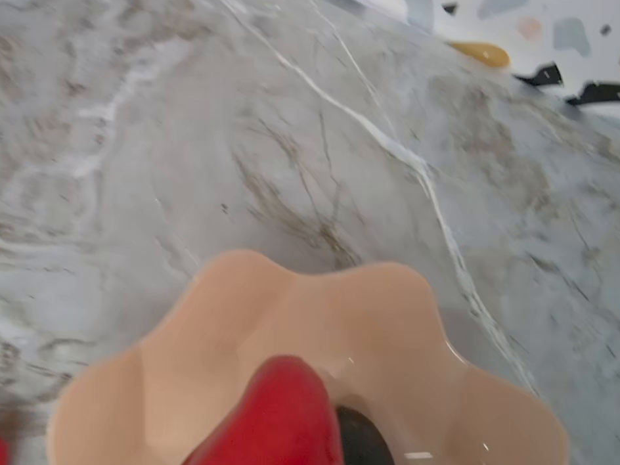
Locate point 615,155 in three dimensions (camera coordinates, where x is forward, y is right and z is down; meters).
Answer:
(0.433, 0.251, -0.061)

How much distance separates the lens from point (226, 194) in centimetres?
30.6

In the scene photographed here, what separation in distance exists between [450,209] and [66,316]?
11.02 inches

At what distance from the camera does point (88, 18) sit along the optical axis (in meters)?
0.323

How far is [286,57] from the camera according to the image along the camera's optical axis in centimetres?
36.7

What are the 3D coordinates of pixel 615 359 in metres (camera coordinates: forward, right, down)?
(0.354, 0.205, 0.083)

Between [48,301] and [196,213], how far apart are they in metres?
0.107

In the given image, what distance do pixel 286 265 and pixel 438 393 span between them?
0.113 meters

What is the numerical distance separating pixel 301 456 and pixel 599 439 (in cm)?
32.6

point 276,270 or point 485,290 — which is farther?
point 485,290

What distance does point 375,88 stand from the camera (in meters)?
0.383

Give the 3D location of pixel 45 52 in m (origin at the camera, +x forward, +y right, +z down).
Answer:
(0.300, -0.198, -0.126)

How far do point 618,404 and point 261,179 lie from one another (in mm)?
277

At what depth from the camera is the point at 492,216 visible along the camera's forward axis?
1.212 feet

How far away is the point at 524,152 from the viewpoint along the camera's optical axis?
405mm

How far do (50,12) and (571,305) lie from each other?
17.33 inches

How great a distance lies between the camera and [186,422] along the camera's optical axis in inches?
8.95

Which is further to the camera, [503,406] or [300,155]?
[300,155]

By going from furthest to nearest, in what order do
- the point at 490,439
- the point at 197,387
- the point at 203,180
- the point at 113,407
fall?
1. the point at 203,180
2. the point at 490,439
3. the point at 197,387
4. the point at 113,407

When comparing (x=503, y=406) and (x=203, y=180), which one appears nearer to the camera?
(x=503, y=406)

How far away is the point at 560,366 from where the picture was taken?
13.30 inches

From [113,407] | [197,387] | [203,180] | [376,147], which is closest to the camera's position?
[113,407]

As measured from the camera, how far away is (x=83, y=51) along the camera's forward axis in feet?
1.020
